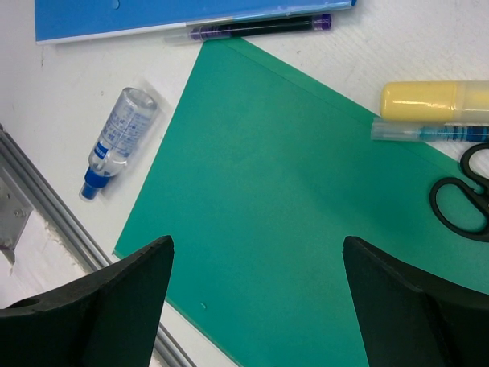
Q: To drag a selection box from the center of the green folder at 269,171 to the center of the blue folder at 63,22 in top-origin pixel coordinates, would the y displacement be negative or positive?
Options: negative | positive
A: negative
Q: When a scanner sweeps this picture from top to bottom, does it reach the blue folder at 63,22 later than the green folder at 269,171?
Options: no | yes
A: no
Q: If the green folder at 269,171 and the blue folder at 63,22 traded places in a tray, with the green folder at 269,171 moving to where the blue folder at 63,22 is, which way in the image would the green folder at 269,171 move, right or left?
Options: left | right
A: left
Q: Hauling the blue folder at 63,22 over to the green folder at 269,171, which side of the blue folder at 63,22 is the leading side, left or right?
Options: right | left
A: right
